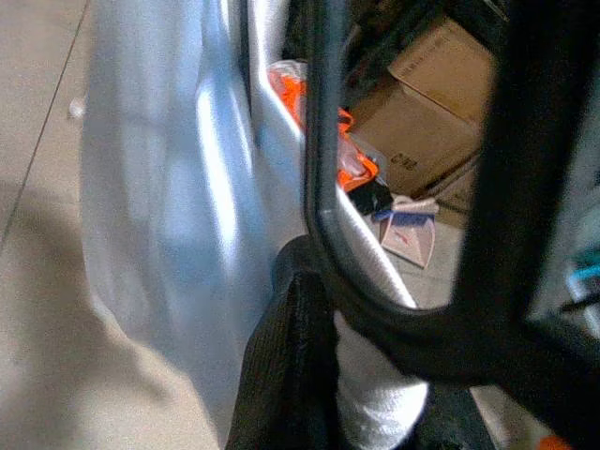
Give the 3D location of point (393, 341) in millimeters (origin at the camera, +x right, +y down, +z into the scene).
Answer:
(15, 20, 62)

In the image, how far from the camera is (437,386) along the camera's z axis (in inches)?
2.52

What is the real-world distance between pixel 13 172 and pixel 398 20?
3.128ft

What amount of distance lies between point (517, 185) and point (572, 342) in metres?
0.021

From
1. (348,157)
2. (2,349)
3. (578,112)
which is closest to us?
(578,112)

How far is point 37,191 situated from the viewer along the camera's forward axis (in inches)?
31.41

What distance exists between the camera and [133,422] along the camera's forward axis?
70.4 centimetres

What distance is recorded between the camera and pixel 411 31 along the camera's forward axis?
3.157ft

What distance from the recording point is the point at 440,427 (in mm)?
62

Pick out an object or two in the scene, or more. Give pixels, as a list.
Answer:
- black hanger [315, 169]

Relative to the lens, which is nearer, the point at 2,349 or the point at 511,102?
the point at 511,102

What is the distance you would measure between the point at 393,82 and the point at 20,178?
99.7 cm

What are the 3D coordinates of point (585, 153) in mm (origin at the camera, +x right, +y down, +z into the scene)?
(35, -8, 46)

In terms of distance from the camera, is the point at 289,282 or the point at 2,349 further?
the point at 2,349

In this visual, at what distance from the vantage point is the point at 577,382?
4.7cm

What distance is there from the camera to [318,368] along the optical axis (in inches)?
2.44

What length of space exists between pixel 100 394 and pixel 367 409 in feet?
2.619

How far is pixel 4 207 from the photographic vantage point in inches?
29.61
